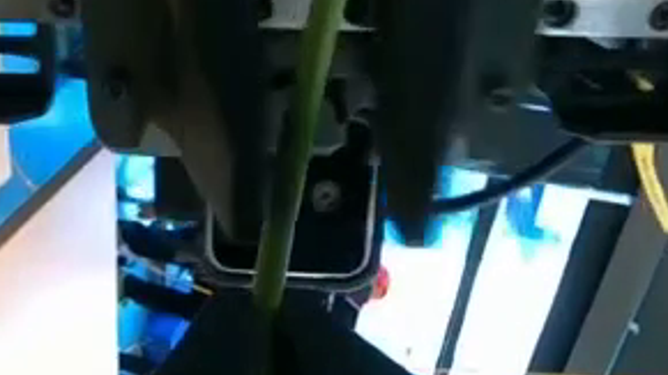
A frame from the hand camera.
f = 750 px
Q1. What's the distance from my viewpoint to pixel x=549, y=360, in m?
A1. 3.526

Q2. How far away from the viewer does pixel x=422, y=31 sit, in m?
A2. 0.113

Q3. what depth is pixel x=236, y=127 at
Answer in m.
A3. 0.100

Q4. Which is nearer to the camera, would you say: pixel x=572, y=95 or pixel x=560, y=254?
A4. pixel x=572, y=95

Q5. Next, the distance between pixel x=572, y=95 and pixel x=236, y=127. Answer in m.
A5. 0.110

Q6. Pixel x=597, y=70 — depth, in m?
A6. 0.184

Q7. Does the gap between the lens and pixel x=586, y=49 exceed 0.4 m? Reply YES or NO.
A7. NO.

